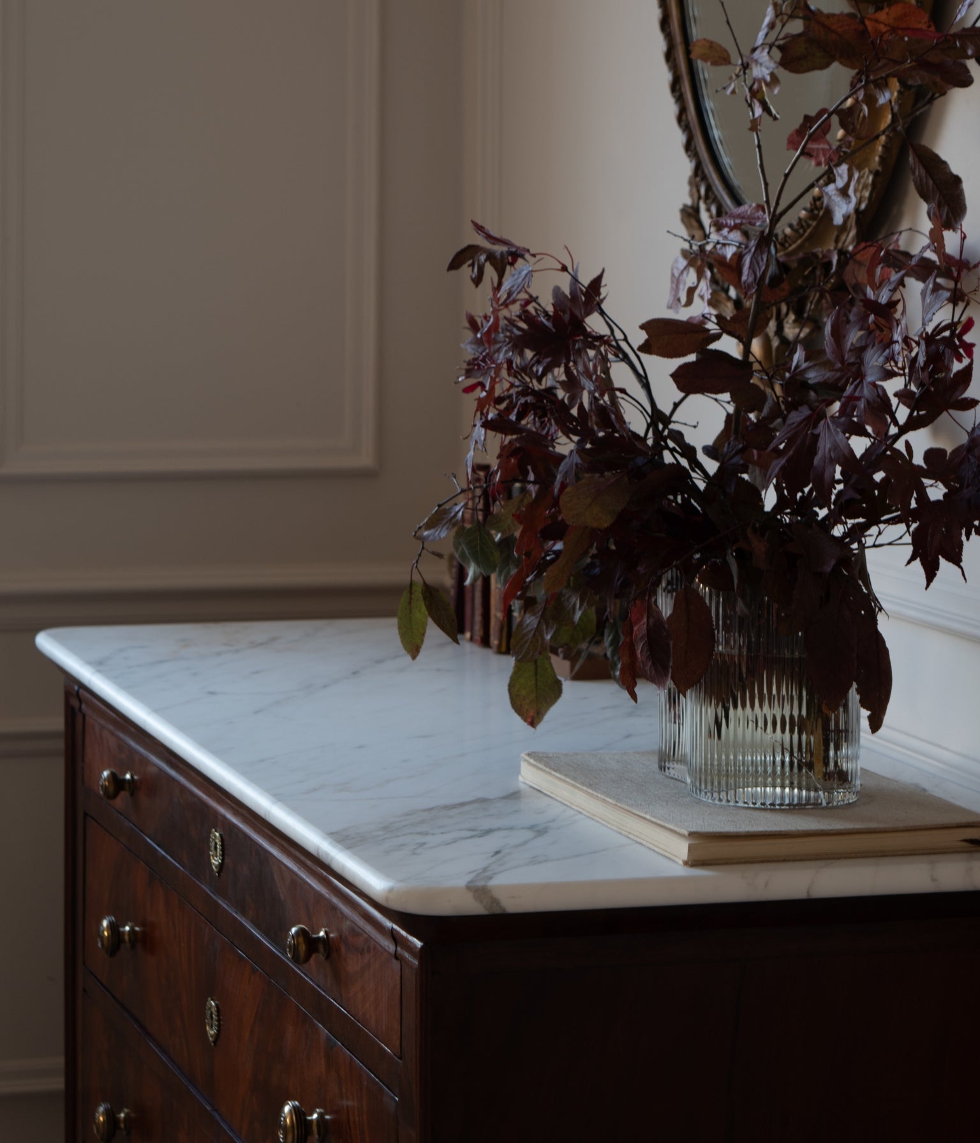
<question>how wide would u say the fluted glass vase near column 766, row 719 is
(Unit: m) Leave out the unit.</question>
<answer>0.14</answer>
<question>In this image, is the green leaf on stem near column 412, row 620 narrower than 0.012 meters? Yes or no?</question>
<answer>No</answer>
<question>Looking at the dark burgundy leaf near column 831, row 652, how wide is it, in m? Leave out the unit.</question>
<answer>0.04</answer>
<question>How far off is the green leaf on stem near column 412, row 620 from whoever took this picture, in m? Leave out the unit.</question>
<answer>1.90</answer>
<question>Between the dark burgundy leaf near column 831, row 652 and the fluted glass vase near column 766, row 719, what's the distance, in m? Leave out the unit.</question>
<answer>0.13</answer>
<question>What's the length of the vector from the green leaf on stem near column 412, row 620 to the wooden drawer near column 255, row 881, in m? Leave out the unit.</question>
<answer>0.30</answer>
